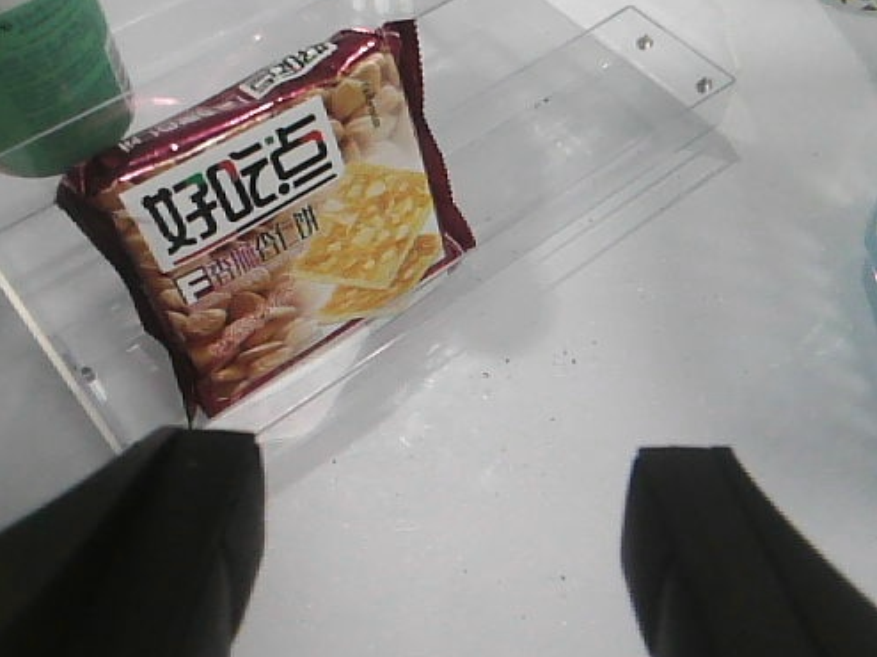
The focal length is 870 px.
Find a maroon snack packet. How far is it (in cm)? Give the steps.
Position in the image: (277, 215)
Edges: (134, 298), (428, 128)
Apparent size = √((428 - 134)² + (298 - 128)²) = 340 px
True size ≈ 13.4 cm
Depth = focal length · true size / apparent size = 870 · 13.4 / 340 = 34.3 cm
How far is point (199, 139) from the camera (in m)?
0.30
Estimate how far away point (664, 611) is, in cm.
9.4
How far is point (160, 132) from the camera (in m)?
0.31
